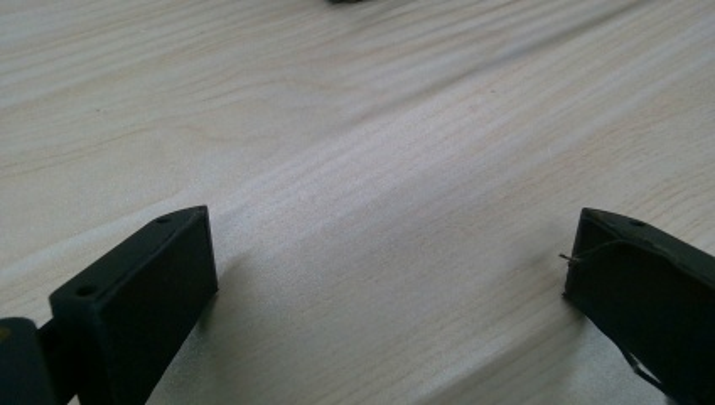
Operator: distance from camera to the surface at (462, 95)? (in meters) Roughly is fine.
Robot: Approximately 0.13 meters
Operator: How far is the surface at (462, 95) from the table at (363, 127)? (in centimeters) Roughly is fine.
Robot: Approximately 4 centimeters
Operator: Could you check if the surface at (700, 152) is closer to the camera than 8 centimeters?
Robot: Nope
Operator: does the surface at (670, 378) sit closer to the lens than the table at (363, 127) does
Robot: Yep
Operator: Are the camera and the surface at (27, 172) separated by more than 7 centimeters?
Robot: Yep
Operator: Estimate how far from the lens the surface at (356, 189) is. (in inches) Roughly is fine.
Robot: Approximately 4 inches
